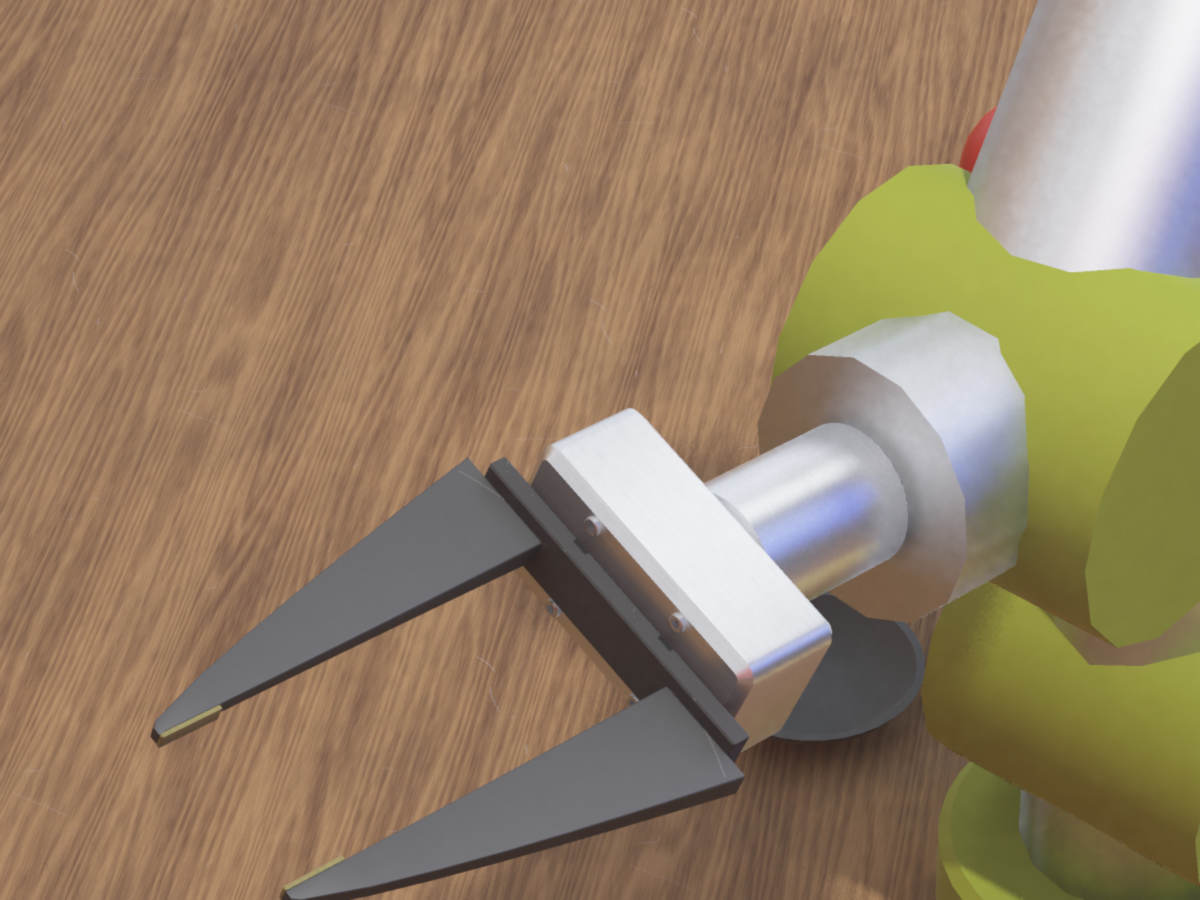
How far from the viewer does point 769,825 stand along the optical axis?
56.52 inches

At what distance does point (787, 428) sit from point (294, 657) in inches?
6.96

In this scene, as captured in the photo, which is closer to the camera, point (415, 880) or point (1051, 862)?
point (415, 880)

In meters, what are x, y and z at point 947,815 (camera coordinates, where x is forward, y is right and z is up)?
(1.389, 0.118, -0.124)

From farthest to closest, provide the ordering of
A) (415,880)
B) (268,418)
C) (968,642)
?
(268,418) → (968,642) → (415,880)

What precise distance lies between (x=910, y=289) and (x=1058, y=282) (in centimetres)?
4.0

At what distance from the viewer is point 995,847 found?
1.375 m

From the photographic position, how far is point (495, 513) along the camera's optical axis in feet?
3.419

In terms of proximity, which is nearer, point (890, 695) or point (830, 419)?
point (830, 419)

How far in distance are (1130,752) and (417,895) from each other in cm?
26.8

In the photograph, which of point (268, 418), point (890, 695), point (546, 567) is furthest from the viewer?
point (268, 418)

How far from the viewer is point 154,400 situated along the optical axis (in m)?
1.632

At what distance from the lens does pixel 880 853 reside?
142.4 cm

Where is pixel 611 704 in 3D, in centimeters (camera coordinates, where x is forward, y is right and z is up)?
(148.6, 0.4, -9.2)

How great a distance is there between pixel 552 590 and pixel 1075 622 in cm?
15.6

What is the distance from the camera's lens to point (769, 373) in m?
1.638

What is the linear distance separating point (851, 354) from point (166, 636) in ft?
1.659

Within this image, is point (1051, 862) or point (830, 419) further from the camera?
point (1051, 862)

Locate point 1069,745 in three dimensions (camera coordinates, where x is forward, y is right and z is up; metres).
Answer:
(1.303, 0.150, -0.094)

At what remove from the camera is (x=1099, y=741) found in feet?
4.247

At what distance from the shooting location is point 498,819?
0.982 meters

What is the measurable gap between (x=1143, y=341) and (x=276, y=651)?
9.77 inches

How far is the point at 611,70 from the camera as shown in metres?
1.812
